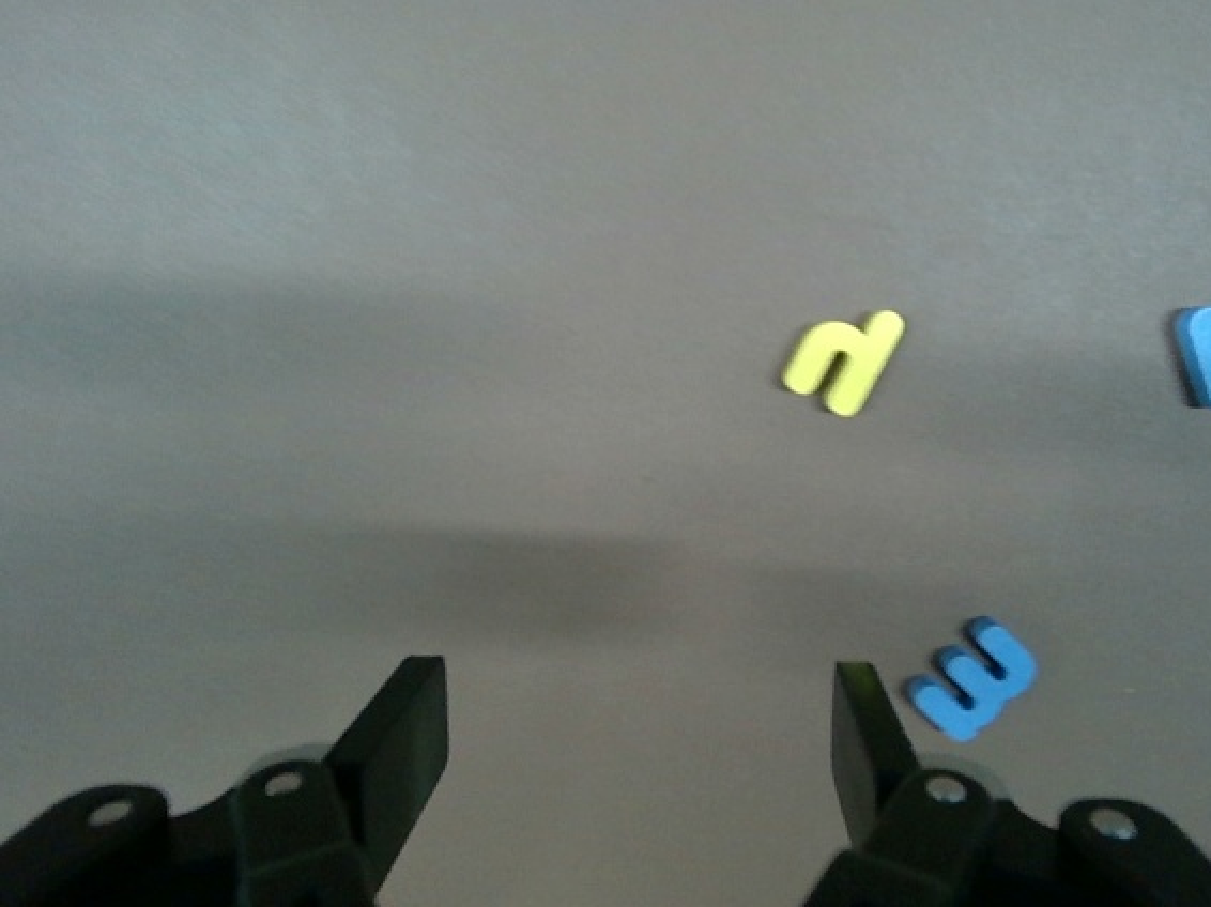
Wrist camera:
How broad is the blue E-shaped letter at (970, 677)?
I'd put it at 2.7 cm.
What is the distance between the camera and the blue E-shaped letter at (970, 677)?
About 25.9 cm from the camera.
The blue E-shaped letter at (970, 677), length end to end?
3.8 cm or so.
